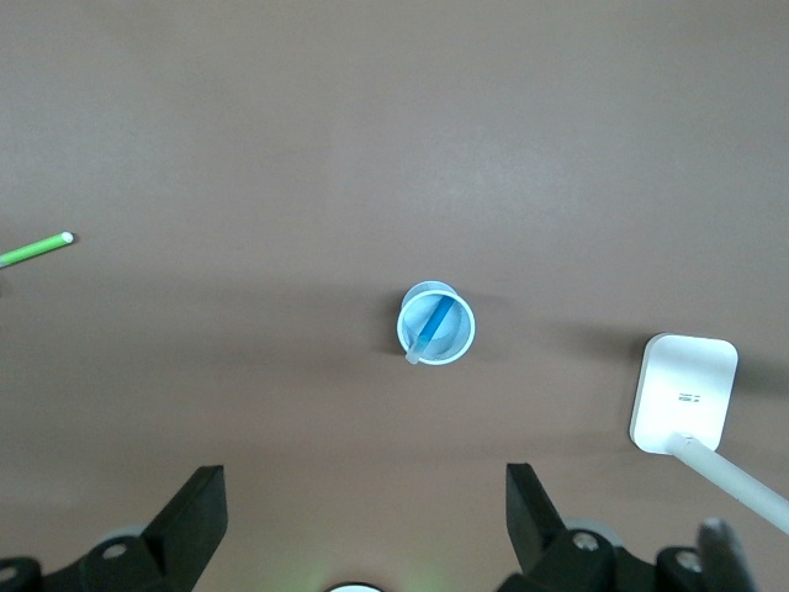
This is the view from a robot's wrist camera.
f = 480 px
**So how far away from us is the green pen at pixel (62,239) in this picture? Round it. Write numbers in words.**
sixty-three centimetres

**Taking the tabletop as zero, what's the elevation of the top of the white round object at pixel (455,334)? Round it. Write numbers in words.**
nine centimetres

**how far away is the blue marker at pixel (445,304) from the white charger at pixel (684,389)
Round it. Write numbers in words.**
thirty-five centimetres

